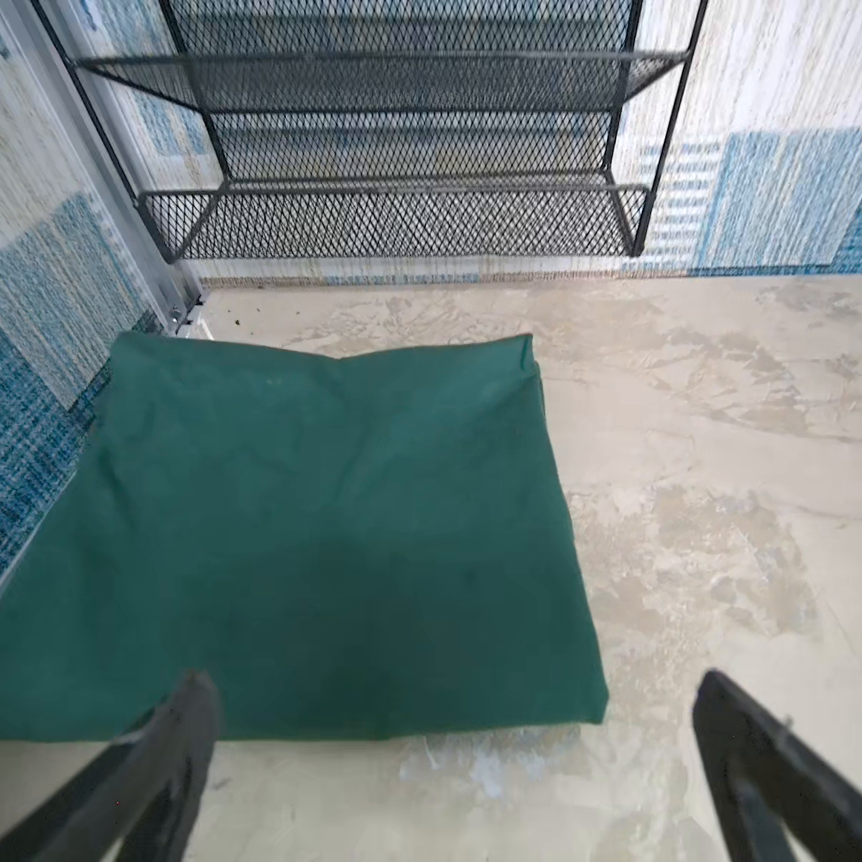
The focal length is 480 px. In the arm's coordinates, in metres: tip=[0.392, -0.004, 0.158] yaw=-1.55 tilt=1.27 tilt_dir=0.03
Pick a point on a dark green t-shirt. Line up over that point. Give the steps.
Dark green t-shirt: at (315, 524)
Where the gripper would land: (464, 826)
Offset right in the picture: about -0.078 m
Offset up in the picture: about 0.119 m
Picture right, in the arm's axes = (cos(yaw), sin(yaw)) = (cos(-1.55), sin(-1.55)) = (0.021, -1.000)
Picture up, in the arm's axes = (-sin(yaw), cos(yaw)) = (1.000, 0.021)
Move = offset right * picture right + offset up * picture up = -0.078 * (0.021, -1.000) + 0.119 * (1.000, 0.021) = (0.117, 0.080) m
Target = tip + move = (0.392, -0.004) + (0.117, 0.080) = (0.509, 0.076) m
Length of the move = sqrt(0.117^2 + 0.080^2) = 0.142 m
Lined up already (within 0.02 m)? 0.142 >= 0.02, so no
